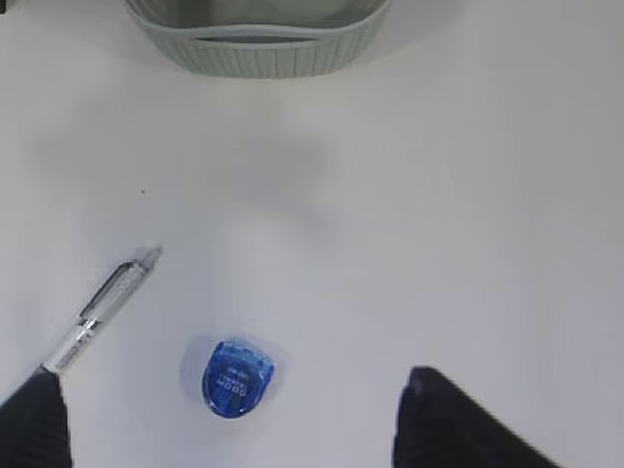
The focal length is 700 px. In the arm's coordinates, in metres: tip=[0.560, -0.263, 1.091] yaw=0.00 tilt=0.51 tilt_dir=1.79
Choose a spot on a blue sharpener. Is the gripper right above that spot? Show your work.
Blue sharpener: at (239, 379)
Spot straight below the gripper: (279, 321)
Offset right in the image ≈ -0.023 m
Offset up in the image ≈ -0.032 m
Image right, in the arm's axes = (cos(yaw), sin(yaw)) = (cos(0.00), sin(0.00)) = (1.000, 0.000)
Image up, in the arm's axes = (-sin(yaw), cos(yaw)) = (0.000, 1.000)
Move = offset right × image right + offset up × image up = -0.023 × (1.000, 0.000) + (-0.032) × (0.000, 1.000) = (-0.023, -0.032) m
Goal = tip + move = (0.560, -0.263) + (-0.023, -0.032) = (0.537, -0.295) m
Distance to move = √((-0.023)² + (-0.032)²) = 0.039 m
Lined up (within 0.02 m)? 0.039 ≥ 0.02, so no
